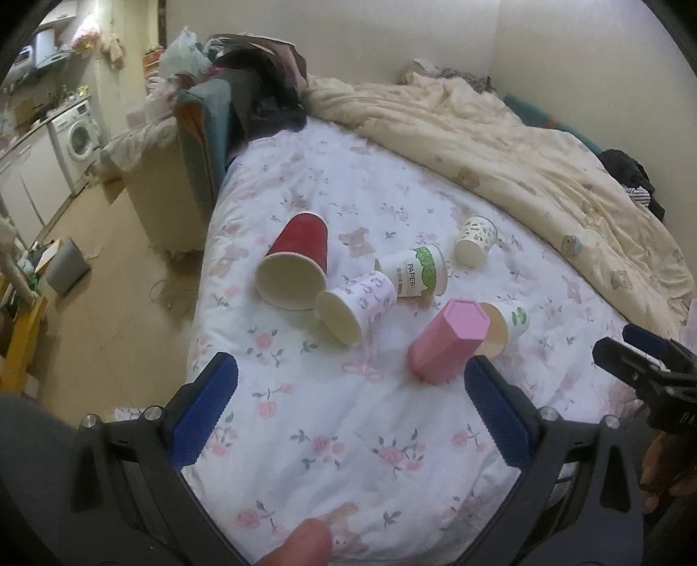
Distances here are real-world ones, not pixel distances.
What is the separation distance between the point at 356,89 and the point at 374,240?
1100mm

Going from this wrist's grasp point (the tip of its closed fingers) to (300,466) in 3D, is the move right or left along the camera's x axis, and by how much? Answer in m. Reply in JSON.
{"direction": "left", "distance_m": 0.045}

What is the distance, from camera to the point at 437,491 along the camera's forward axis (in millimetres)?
188

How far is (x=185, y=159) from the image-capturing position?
44.1 cm

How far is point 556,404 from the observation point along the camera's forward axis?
25.1 cm

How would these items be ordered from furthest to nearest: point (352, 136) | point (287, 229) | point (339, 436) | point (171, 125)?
1. point (352, 136)
2. point (171, 125)
3. point (287, 229)
4. point (339, 436)

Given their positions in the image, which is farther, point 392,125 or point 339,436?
point 392,125

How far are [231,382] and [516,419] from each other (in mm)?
109

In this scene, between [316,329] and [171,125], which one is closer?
[316,329]

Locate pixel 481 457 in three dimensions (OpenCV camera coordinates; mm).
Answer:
(138, 188, 213)

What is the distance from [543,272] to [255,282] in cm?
49.6

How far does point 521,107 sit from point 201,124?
5.136ft

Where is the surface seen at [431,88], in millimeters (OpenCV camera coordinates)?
(411, -965, 1056)

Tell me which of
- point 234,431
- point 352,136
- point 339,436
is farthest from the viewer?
point 352,136

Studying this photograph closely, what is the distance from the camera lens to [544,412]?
0.061 metres

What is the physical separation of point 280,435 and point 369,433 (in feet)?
0.282

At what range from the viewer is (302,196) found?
48.7 centimetres

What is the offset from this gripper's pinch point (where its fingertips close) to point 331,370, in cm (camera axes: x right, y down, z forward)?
(-2.0, 6.3, 14.6)

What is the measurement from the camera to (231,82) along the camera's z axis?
48.4cm

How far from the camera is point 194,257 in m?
0.976

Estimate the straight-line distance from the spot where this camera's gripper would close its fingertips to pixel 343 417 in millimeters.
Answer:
152

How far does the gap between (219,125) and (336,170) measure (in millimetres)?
280

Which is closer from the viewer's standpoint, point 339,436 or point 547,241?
point 339,436

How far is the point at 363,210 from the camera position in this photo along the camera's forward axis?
0.481m

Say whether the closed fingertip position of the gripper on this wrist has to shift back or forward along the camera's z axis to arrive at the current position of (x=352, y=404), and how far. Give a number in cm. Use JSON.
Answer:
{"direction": "forward", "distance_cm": 12.3}

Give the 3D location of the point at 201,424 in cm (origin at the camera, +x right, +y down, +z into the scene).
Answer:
(-5.1, 5.0, 7.2)

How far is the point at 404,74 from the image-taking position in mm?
1249
